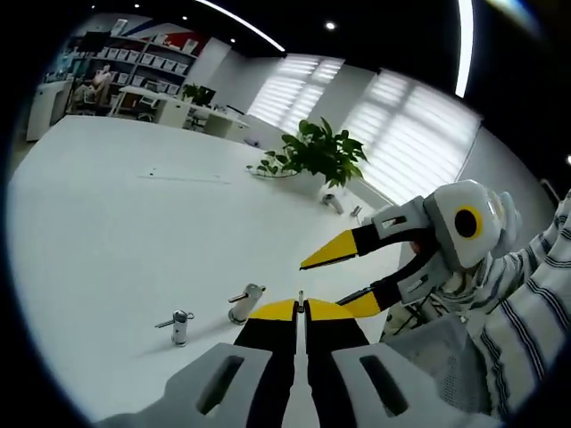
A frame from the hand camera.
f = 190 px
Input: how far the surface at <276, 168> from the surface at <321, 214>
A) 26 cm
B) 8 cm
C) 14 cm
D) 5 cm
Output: A
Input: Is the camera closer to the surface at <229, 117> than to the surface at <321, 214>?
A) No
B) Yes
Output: A
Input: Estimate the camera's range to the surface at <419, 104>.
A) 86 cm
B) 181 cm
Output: B
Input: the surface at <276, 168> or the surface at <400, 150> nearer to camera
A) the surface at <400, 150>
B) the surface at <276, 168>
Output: B
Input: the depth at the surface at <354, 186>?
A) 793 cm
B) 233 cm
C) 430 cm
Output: B
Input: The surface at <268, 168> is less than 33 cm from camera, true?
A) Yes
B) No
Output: B
